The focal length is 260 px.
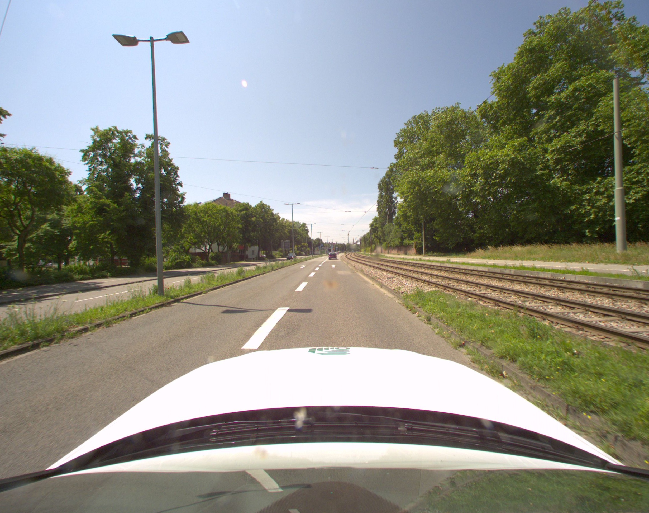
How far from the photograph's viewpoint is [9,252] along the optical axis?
142 feet

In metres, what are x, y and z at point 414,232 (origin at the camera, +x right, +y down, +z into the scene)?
(16.28, -4.36, 46.26)

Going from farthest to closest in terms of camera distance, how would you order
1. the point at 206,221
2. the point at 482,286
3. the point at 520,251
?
the point at 206,221 → the point at 520,251 → the point at 482,286

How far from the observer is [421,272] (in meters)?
14.8

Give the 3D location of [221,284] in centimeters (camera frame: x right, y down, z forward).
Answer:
(-484, 130, 1208)

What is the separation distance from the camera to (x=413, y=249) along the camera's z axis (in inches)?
1792

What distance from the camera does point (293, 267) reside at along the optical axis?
27133mm

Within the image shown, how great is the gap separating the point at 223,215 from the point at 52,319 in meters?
33.8

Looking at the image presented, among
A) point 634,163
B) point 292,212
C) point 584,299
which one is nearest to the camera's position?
point 584,299

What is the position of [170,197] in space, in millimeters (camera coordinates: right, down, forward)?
(-14482, -5445, 23908)

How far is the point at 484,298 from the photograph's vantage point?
6793 millimetres

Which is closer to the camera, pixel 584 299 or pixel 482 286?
pixel 584 299

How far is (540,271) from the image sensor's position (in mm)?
11318

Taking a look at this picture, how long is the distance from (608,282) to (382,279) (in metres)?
7.83

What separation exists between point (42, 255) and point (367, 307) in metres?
59.1

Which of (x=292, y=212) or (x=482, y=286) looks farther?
(x=292, y=212)

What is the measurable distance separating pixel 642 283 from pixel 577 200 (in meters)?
20.8

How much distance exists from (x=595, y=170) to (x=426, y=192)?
14.8 meters

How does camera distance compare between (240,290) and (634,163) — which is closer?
(240,290)

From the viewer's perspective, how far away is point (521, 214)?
24.3 metres

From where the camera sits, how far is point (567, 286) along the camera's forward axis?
341 inches

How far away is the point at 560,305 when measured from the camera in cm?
617

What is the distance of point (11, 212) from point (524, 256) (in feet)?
113
